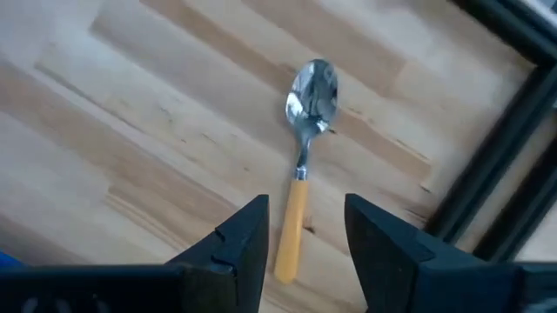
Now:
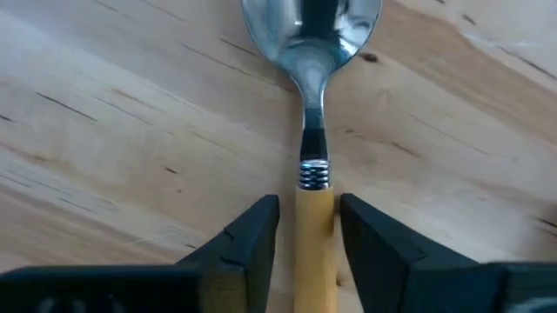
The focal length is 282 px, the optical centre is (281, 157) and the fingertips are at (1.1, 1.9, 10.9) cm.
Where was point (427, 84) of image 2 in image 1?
[354, 143]
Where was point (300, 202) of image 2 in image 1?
[293, 185]
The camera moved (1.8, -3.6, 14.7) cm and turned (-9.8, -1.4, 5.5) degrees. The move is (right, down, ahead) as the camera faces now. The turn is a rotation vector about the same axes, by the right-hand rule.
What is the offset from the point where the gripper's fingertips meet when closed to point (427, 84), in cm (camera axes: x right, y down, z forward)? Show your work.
Same point in image 1: (354, 143)
Lens distortion: small
Corrected for the turn = (354, 143) rotated by (9.8, 1.4, -5.5) degrees = (359, 86)
Parallax in x = 359 - 427 = -68 px
Pixels from centre = 359 - 281 = 78 px
Depth = (focal length * move right - pixels from centre * move ahead) / parallax = (282 * 1.8 - 78 * 14.7) / (-68) = (507.6 - 1146.6) / (-68) = -639 / (-68) = 9.4 cm
Right of the camera = (x - centre x) * depth / focal length = (427 - 281) * 9.4 / 282 = 4.9 cm
Down from the camera = (y - centre y) * depth / focal length = (84 - 157) * 9.4 / 282 = -2.4 cm
From the fingertips = (right, down, depth) - fingertips = (4.9, -2.4, 9.4) - (1.1, 1.9, 10.9) = (3.8, -4.3, -1.5) cm
Between the fingers? no
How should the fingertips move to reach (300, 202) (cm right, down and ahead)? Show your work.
Same point in image 1: (293, 185)
Lens distortion: small
Corrected for the turn = (293, 185) rotated by (9.8, 1.4, -5.5) degrees = (300, 135)
Parallax in y = 135 - 202 = -67 px
Pixels from centre = 135 - 157 = -22 px
Depth = (focal length * move down - pixels from centre * move ahead) / parallax = (282 * (-3.6) - (-22) * 14.7) / (-67) = (-1015.2 - (-323.4)) / (-67) = -691.8 / (-67) = 10.3 cm
Right of the camera = (x - centre x) * depth / focal length = (300 - 281) * 10.3 / 282 = 0.7 cm
Down from the camera = (y - centre y) * depth / focal length = (202 - 157) * 10.3 / 282 = 1.6 cm
From the fingertips = (right, down, depth) - fingertips = (0.7, 1.6, 10.3) - (1.1, 1.9, 10.9) = (-0.4, -0.3, -0.6) cm
Between the fingers? yes
